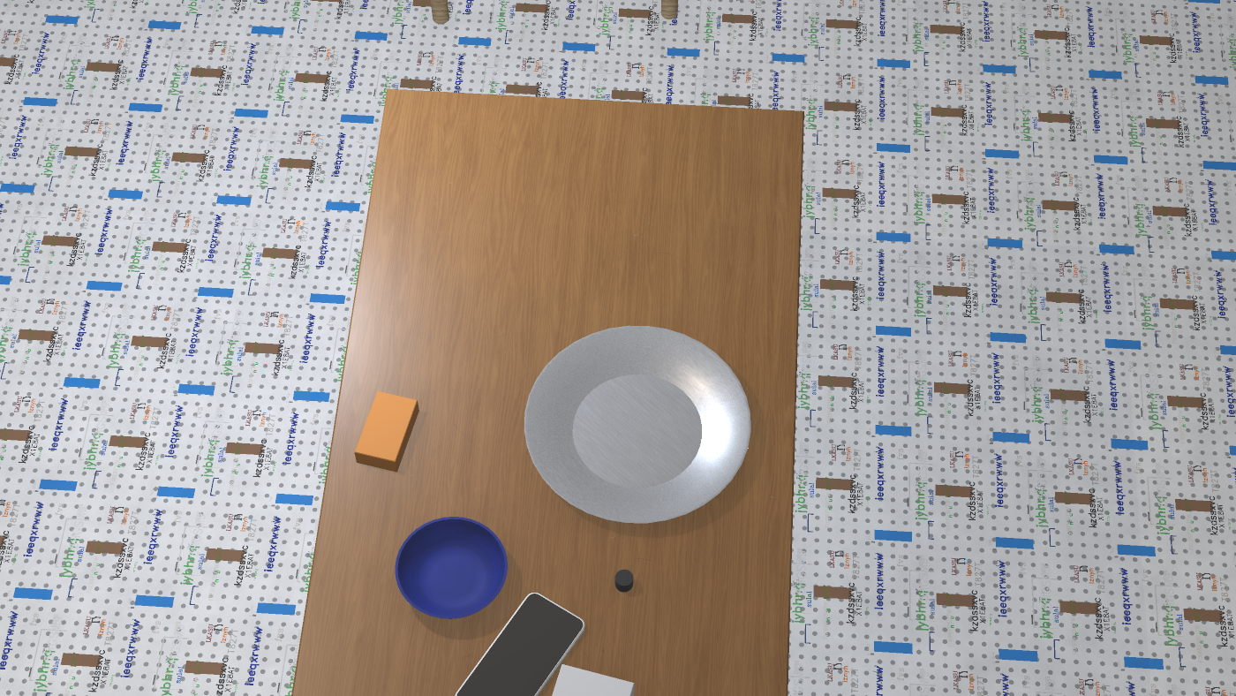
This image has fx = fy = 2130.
| distance from the cap @ (623, 580) to the plate @ (637, 424) (m) | 0.20 |
| the cap @ (623, 580) depth (from camera) (m) | 2.26 |
| farther from camera (point (660, 457) vs point (802, 430)) | point (802, 430) |
| the block @ (387, 431)/point (803, 484) closer to camera | block @ (387, 431) |
